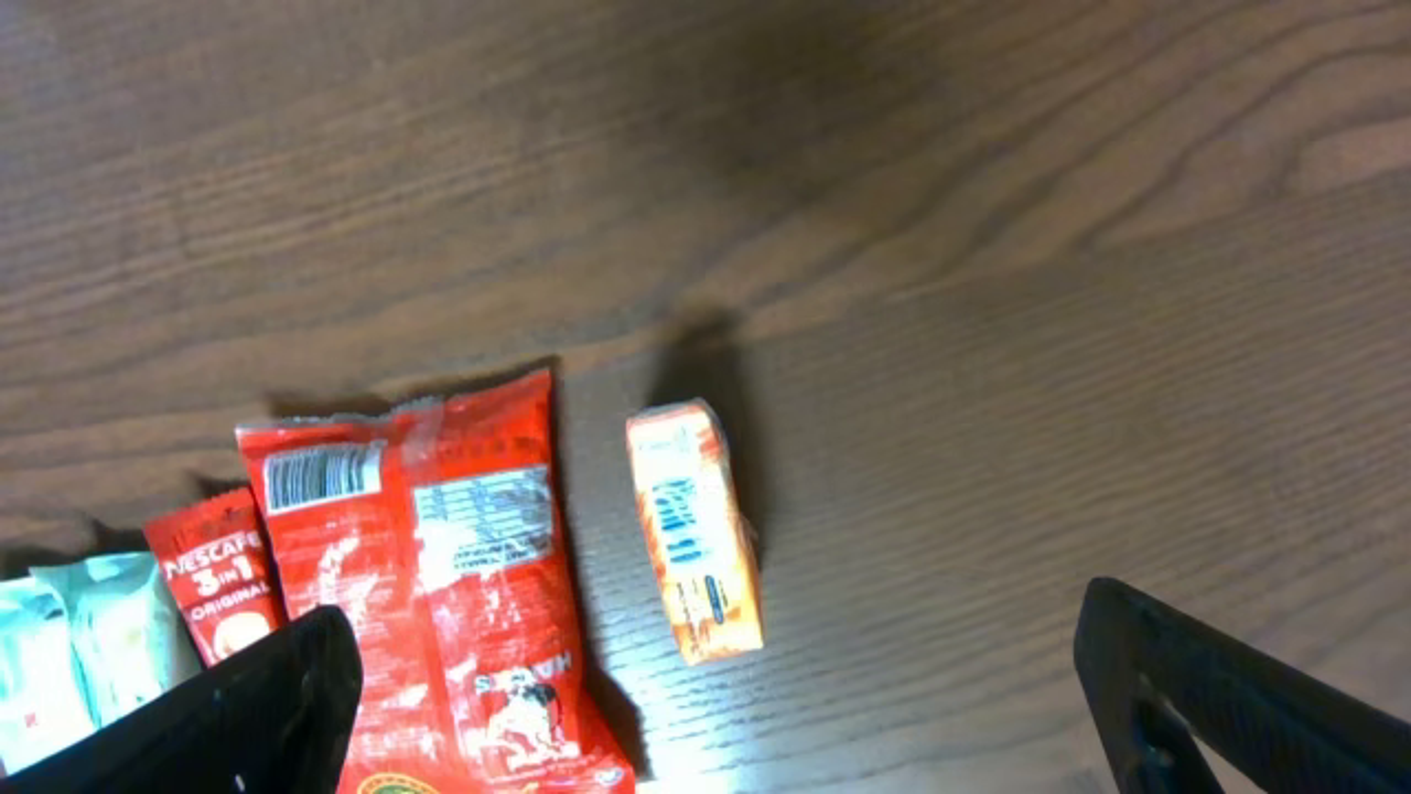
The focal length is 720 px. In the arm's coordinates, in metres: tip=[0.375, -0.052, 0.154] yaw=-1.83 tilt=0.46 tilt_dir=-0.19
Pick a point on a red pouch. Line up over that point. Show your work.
Red pouch: pixel (203, 539)
Spot straight below the gripper: (714, 526)
Offset right in the picture ≈ -0.174 m
Offset up in the picture ≈ -0.011 m
Picture right, in the arm's axes = (cos(yaw), sin(yaw)) = (cos(-1.83), sin(-1.83)) = (-0.256, -0.967)
Picture up, in the arm's axes = (-sin(yaw), cos(yaw)) = (0.967, -0.256)
Move = offset right × picture right + offset up × picture up = -0.174 × (-0.256, -0.967) + (-0.011) × (0.967, -0.256) = (0.034, 0.171) m
New position = tip + move = (0.375, -0.052) + (0.034, 0.171) = (0.409, 0.119) m
Distance to move = √(0.034² + 0.171²) = 0.174 m
Already lined up (within 0.02 m)? 0.174 ≥ 0.02, so no
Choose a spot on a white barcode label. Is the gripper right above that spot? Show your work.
White barcode label: pixel (316, 475)
Spot straight below the gripper: (714, 526)
Offset right in the picture ≈ -0.131 m
Offset up in the picture ≈ 0.012 m
Picture right, in the arm's axes = (cos(yaw), sin(yaw)) = (cos(-1.83), sin(-1.83)) = (-0.256, -0.967)
Picture up, in the arm's axes = (-sin(yaw), cos(yaw)) = (0.967, -0.256)
Move = offset right × picture right + offset up × picture up = -0.131 × (-0.256, -0.967) + 0.012 × (0.967, -0.256) = (0.045, 0.124) m
New position = tip + move = (0.375, -0.052) + (0.045, 0.124) = (0.420, 0.072) m
Distance to move = √(0.045² + 0.124²) = 0.132 m
Lined up (within 0.02 m)? 0.132 ≥ 0.02, so no
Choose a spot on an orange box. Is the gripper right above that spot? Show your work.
Orange box: pixel (688, 510)
Spot straight below the gripper: (714, 526)
Offset right in the picture ≈ -0.008 m
Offset up in the picture ≈ 0.005 m
Picture right, in the arm's axes = (cos(yaw), sin(yaw)) = (cos(-1.83), sin(-1.83)) = (-0.256, -0.967)
Picture up, in the arm's axes = (-sin(yaw), cos(yaw)) = (0.967, -0.256)
Move = offset right × picture right + offset up × picture up = -0.008 × (-0.256, -0.967) + 0.005 × (0.967, -0.256) = (0.007, 0.006) m
New position = tip + move = (0.375, -0.052) + (0.007, 0.006) = (0.382, -0.046) m
Distance to move = √(0.007² + 0.006²) = 0.009 m
Lined up (within 0.02 m)? 0.009 < 0.02, so yes
